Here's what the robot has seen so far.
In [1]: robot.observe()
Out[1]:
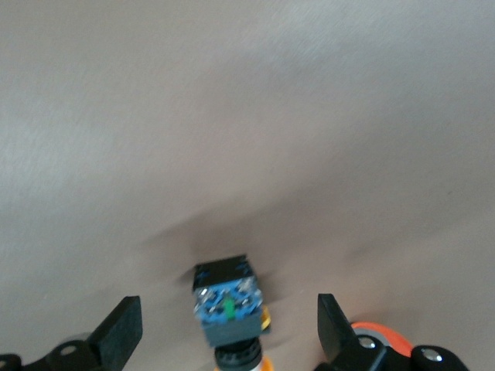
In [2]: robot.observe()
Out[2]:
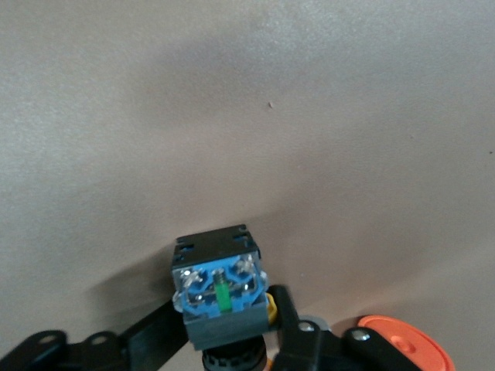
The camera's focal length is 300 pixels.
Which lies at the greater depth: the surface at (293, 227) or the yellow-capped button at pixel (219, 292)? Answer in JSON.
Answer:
{"answer": "surface at (293, 227)"}
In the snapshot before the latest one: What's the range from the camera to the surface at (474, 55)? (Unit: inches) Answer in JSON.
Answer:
{"answer_in": 7}
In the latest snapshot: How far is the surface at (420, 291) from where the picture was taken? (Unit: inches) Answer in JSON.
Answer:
{"answer_in": 7}
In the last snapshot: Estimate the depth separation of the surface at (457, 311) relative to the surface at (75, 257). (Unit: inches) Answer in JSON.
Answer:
{"answer_in": 2}
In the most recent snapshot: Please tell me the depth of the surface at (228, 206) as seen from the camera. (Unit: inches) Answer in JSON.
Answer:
{"answer_in": 5}
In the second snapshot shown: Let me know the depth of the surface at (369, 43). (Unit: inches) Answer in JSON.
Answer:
{"answer_in": 5}
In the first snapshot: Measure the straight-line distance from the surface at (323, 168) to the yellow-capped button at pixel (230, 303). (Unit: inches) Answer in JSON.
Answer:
{"answer_in": 4}
